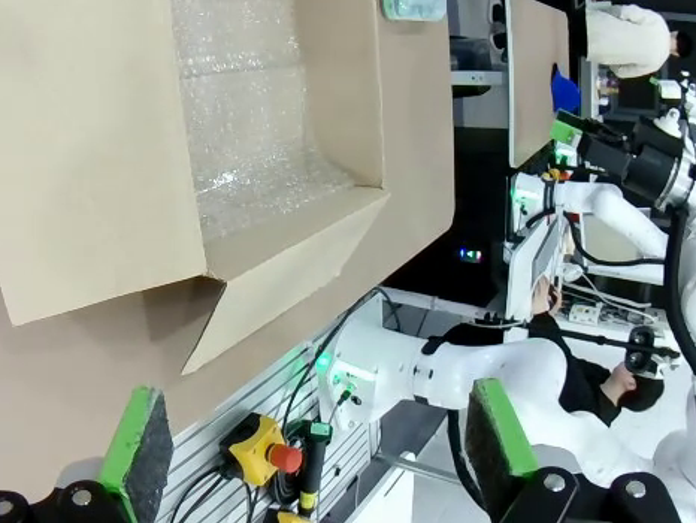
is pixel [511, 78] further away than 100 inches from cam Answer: Nope.
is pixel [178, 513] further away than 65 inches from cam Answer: Nope.
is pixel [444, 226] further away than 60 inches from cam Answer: Nope.
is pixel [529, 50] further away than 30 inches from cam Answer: Yep.
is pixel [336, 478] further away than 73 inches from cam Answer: Nope.
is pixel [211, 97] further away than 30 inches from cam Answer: Nope.
